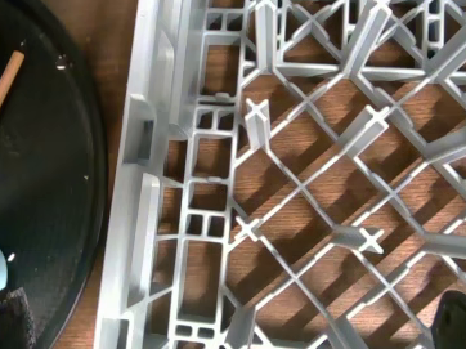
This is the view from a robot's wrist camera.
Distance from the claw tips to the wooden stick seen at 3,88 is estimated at 27.4 centimetres.
